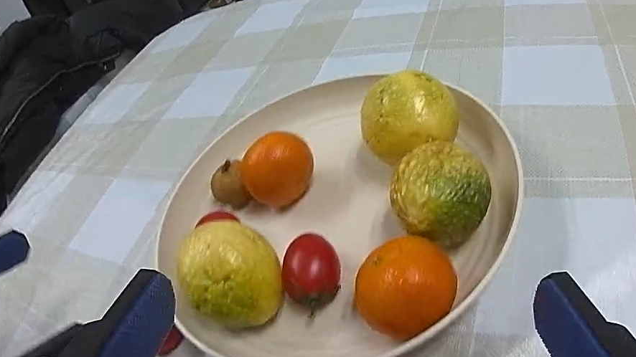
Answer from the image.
1. Suppose the image is rotated so its right edge becomes the top edge. Would the black coat be above or below the large orange at (x=407, y=282)?
below
2. Moving the black coat away from the photo's centre by pushing: which side is the pusher on, left or right?
right
3. If depth is the z coordinate along the optical axis, pointing away from the lens, is the depth of the black coat higher than that of the large orange at (x=407, y=282)?
yes
4. Which wording, closer to or farther from, turns 'the yellow fruit at (x=407, y=111) is ___ the lens than the black coat' into an incorrect statement?
farther from
